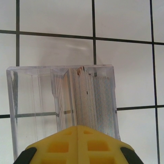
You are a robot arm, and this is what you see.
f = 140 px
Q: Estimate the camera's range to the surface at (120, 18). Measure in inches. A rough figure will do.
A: 8 in
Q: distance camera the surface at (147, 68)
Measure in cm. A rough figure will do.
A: 21 cm
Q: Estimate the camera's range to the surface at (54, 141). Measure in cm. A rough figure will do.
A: 7 cm
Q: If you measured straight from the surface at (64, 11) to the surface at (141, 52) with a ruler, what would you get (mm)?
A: 130 mm
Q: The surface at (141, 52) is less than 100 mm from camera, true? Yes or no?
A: no
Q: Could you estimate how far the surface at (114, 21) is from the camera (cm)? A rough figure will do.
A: 20 cm
